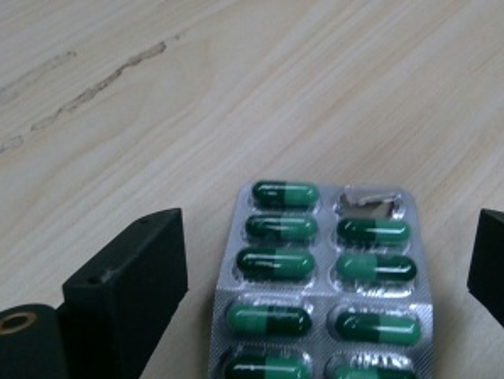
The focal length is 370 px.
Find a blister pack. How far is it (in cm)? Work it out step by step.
Position in the image: (322, 325)
Opposite edges: (217, 293), (428, 293)
Span in pixels = 428 - 217 = 211 px
Physical span ≈ 5.8 cm
Depth = focal length * physical span / span in pixels = 370 * 5.8 / 211 = 10.2 cm
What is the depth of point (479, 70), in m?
0.14
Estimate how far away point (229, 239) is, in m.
0.11
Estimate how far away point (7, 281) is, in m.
0.12
